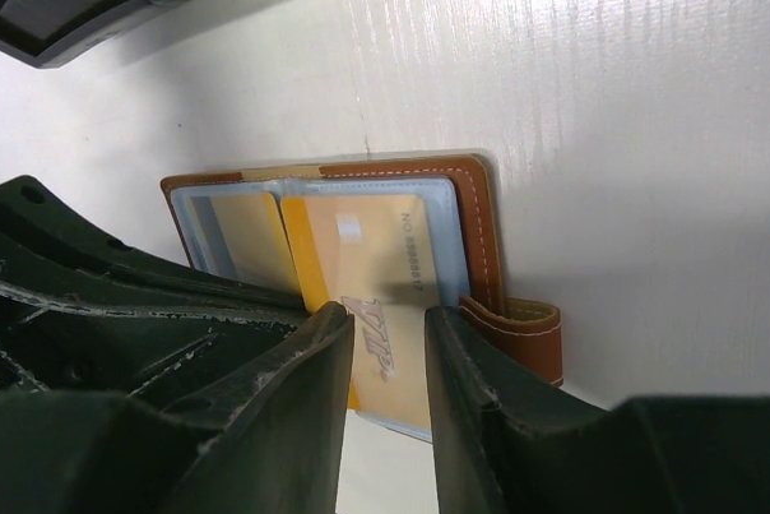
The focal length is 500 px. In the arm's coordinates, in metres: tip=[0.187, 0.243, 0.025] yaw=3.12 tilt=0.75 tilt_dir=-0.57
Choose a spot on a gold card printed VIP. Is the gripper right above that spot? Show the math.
Gold card printed VIP: pixel (375, 281)
Where the gripper would land: (405, 301)
Error right in the picture: about -0.012 m
Error up in the picture: about 0.004 m
Picture right, in the arm's axes = (cos(yaw), sin(yaw)) = (cos(3.12), sin(3.12)) = (-1.000, 0.022)
Picture up, in the arm's axes = (-sin(yaw), cos(yaw)) = (-0.022, -1.000)
Move = error right * picture right + error up * picture up = -0.012 * (-1.000, 0.022) + 0.004 * (-0.022, -1.000) = (0.012, -0.004) m
Goal = tip + move = (0.187, 0.243) + (0.012, -0.004) = (0.199, 0.239) m
Distance to move = sqrt(0.012^2 + (-0.004)^2) = 0.013 m
Lined up (within 0.02 m)? 0.013 < 0.02, so yes
